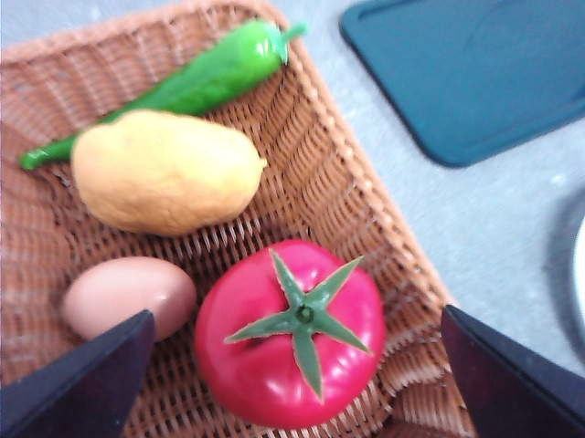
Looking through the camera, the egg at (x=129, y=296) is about 0.195 metres away.
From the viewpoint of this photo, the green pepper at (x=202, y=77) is 0.242 metres away.
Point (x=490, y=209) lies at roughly 0.277 metres from the camera.
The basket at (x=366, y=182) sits 0.208 metres from the camera.
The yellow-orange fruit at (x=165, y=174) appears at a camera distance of 0.201 metres.
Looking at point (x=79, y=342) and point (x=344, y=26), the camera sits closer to point (x=79, y=342).
